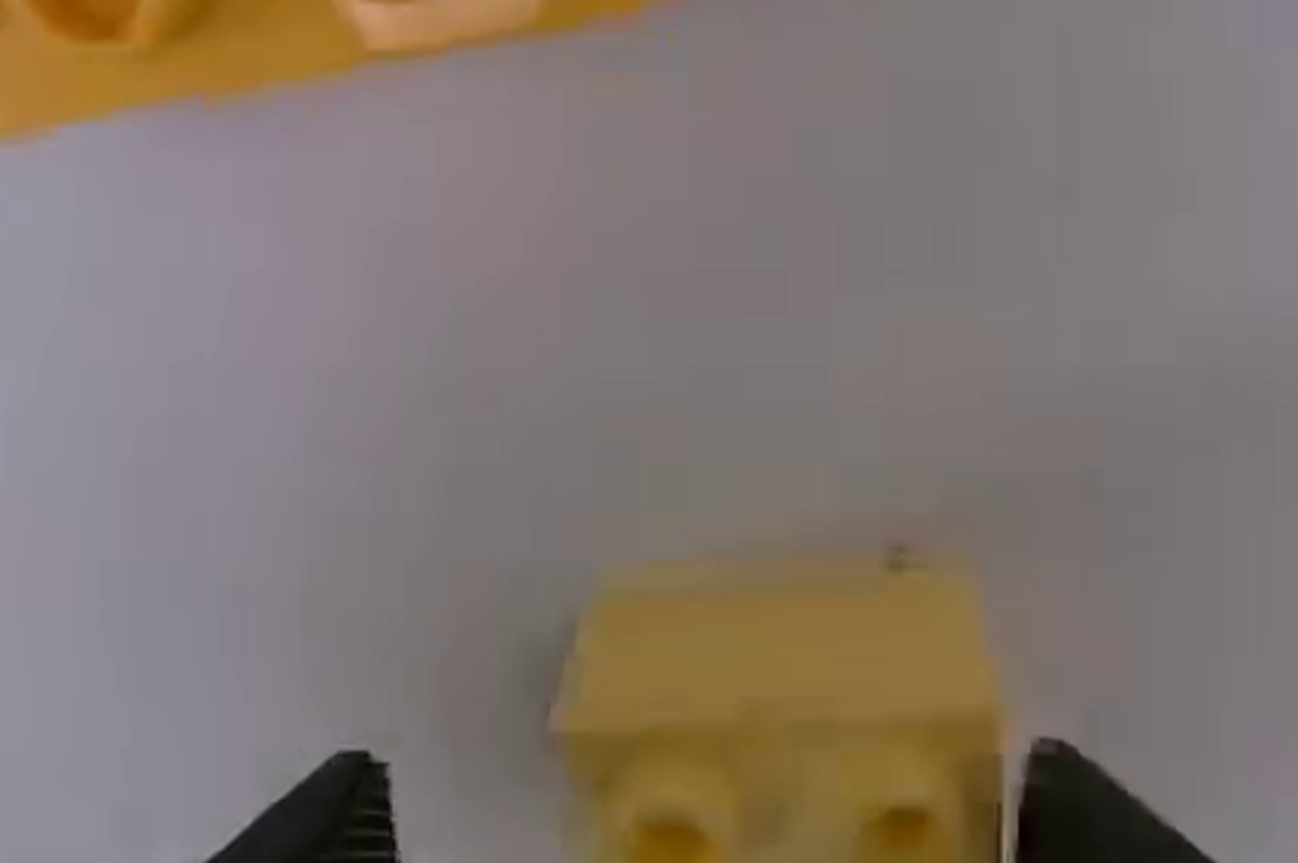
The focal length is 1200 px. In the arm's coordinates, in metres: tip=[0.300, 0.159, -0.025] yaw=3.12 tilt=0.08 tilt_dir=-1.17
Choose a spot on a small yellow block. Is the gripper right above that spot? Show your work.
Small yellow block: at (785, 688)
Going straight down, the gripper lands at: (702, 815)
Error right in the image: about 0.006 m
Error up in the image: about 0.015 m
Image right, in the arm's axes = (cos(yaw), sin(yaw)) = (cos(3.12), sin(3.12)) = (-1.000, 0.022)
Image up, in the arm's axes = (-sin(yaw), cos(yaw)) = (-0.022, -1.000)
Move = error right * image right + error up * image up = 0.006 * (-1.000, 0.022) + 0.015 * (-0.022, -1.000) = (-0.006, -0.015) m
Target = tip + move = (0.300, 0.159) + (-0.006, -0.015) = (0.294, 0.144) m
Length of the move = sqrt((-0.006)^2 + (-0.015)^2) = 0.016 m
Lined up (within 0.02 m)? 0.016 < 0.02, so yes
